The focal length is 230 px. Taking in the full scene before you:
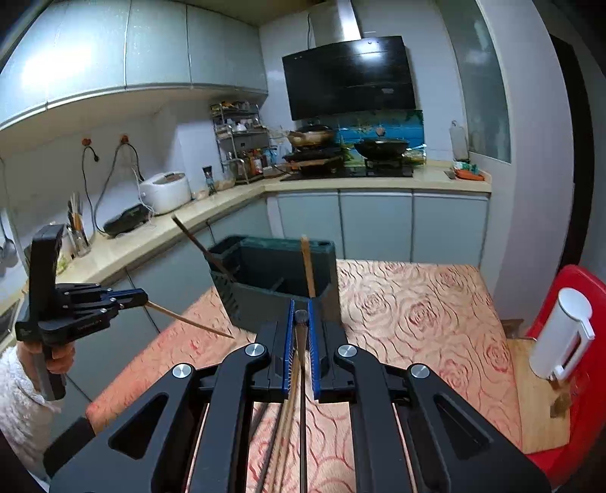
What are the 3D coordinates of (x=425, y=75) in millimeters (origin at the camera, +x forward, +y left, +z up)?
(1018, -797, 1107)

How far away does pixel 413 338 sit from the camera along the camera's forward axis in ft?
1.084

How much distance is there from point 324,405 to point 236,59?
71.84 inches

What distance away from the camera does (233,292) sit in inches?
14.70

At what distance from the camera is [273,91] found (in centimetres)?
151.2

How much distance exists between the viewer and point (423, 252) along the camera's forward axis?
1.047 metres

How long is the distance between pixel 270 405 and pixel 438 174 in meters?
1.209

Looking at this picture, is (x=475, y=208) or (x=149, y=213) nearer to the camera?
(x=475, y=208)

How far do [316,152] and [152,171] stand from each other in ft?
3.465

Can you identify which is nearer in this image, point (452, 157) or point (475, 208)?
point (475, 208)

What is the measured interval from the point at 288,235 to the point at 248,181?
44.3 cm

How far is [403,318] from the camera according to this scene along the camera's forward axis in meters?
0.376

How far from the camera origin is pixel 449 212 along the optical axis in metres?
0.904

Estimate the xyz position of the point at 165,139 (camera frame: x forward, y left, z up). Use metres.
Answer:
(1.179, 0.860, 0.694)

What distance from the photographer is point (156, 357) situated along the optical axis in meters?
0.357

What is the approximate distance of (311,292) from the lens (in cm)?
28.7

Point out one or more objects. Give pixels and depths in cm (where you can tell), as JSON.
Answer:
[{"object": "dark grey plastic utensil caddy", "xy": [273, 288], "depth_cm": 33.4}, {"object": "pale bamboo chopstick", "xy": [189, 321]}]

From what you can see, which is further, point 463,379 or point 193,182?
point 193,182
